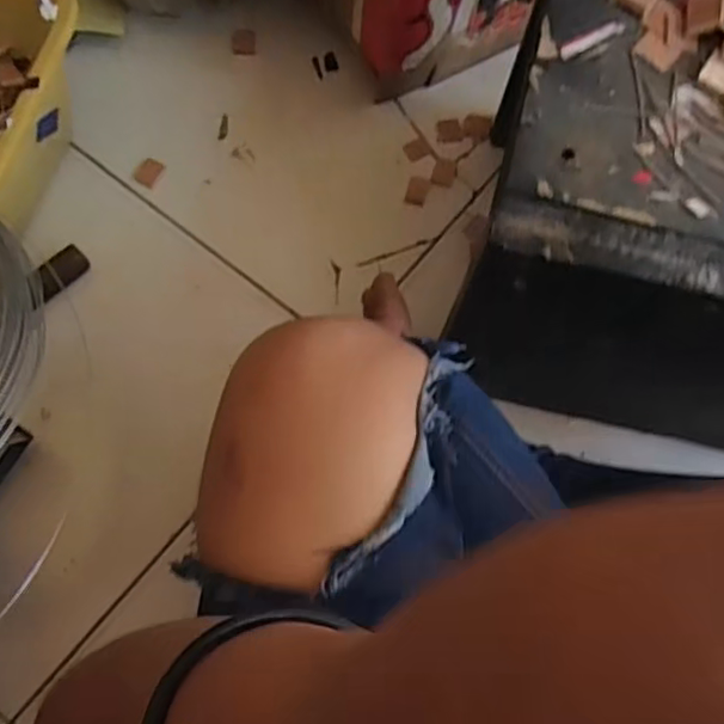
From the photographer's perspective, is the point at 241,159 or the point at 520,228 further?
the point at 241,159

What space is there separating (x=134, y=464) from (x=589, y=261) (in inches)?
15.38

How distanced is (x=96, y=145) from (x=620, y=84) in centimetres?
45.1

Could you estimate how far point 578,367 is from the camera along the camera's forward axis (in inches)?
21.67

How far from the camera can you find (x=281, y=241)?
2.132 ft

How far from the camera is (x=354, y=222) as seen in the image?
2.173ft

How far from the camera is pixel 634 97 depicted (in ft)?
1.516

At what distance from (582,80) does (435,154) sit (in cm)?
24.0

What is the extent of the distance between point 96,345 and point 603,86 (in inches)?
16.59

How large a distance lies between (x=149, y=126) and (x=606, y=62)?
0.409 meters

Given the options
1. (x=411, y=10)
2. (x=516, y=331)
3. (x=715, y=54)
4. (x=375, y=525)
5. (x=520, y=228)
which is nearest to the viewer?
(x=375, y=525)

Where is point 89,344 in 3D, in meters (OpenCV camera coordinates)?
(-0.239, -0.010, 0.599)

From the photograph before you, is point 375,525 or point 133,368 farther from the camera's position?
point 133,368

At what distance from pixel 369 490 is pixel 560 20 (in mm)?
313

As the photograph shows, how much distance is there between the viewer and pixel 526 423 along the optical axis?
0.594 metres

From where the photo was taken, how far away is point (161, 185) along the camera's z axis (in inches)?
26.20

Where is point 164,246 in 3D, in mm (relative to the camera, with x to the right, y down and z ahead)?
(-180, -95, 641)

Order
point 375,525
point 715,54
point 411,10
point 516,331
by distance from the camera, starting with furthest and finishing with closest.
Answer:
point 411,10 → point 516,331 → point 715,54 → point 375,525

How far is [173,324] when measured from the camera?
0.618 m

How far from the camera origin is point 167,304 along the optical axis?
2.037ft

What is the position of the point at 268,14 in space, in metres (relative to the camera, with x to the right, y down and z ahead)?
(-0.097, -0.322, 0.749)

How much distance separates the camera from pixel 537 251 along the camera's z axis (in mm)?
421

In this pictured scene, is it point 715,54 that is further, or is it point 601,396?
point 601,396
